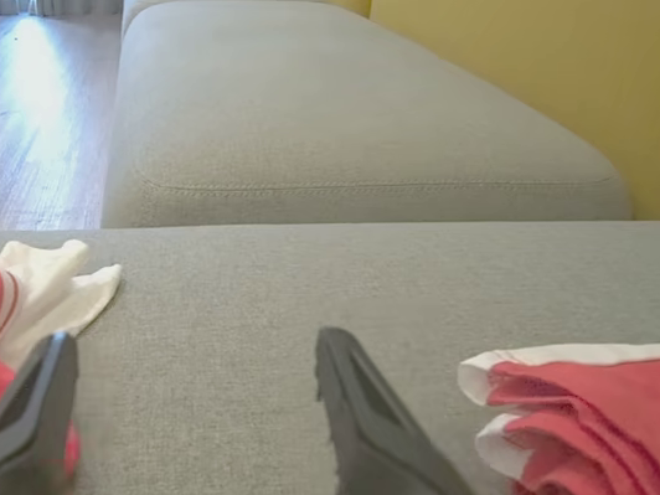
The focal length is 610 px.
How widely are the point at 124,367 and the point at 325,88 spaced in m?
0.598

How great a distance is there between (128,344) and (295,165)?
0.370 m

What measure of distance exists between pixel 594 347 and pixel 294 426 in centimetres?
11.9

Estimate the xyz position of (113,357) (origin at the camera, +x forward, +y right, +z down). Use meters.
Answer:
(0.279, -0.104, 0.053)

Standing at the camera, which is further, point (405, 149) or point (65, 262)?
point (405, 149)

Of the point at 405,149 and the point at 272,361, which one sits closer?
the point at 272,361

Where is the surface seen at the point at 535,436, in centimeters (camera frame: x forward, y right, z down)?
(19.6, 6.1, 5.8)

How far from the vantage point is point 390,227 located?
477 millimetres

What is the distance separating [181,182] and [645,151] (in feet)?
1.719

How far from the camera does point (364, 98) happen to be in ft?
2.547

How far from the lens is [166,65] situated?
2.964ft

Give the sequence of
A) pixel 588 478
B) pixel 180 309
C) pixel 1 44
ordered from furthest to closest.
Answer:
pixel 1 44, pixel 180 309, pixel 588 478

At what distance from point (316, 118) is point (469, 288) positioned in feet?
1.258

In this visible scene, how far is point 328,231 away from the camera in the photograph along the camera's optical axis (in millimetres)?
449

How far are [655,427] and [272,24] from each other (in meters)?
1.132

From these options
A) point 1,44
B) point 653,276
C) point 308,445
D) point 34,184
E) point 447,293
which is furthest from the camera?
point 1,44

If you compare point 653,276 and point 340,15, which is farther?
point 340,15

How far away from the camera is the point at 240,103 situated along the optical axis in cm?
73.3

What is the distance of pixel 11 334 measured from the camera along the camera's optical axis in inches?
10.26

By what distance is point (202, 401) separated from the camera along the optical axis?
26.0cm

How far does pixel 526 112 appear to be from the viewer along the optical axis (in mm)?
850

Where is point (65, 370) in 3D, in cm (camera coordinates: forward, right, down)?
(8.9, -4.1, 1.9)

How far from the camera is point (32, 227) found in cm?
116.0
